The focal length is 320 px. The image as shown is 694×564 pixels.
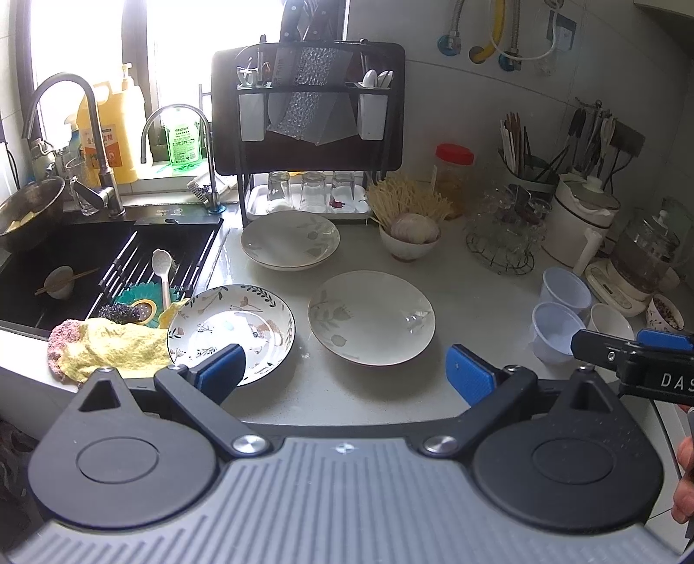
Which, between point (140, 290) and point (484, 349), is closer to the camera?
point (484, 349)

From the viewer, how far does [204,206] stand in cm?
72.6

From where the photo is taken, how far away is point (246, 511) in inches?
1.56

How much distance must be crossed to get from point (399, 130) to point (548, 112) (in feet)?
1.450

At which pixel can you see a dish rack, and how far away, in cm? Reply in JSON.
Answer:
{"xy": [304, 130], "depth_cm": 56.2}

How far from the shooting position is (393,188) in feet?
1.942

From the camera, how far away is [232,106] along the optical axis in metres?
0.497

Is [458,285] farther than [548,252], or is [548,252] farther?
[548,252]

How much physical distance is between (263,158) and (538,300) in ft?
2.090

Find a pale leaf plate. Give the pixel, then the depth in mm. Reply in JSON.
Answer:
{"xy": [371, 317], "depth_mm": 495}

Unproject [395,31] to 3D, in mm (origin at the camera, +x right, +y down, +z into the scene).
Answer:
(107, -525, 560)

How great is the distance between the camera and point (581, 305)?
52.2 cm

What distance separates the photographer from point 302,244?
2.069 feet

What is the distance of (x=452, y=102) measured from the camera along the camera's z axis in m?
0.667

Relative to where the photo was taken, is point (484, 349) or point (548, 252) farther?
point (548, 252)

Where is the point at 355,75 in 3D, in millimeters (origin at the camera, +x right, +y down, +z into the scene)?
(16, -368, 526)

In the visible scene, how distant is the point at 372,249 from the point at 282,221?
7.56 inches

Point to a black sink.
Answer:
(65, 260)

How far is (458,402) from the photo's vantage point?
395 mm

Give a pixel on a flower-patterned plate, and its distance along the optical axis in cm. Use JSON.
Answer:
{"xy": [232, 332], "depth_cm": 44.7}

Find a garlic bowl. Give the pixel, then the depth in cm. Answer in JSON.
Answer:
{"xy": [410, 237], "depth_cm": 55.5}

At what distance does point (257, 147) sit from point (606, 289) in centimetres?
82.5

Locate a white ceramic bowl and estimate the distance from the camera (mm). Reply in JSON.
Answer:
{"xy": [612, 321], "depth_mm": 485}
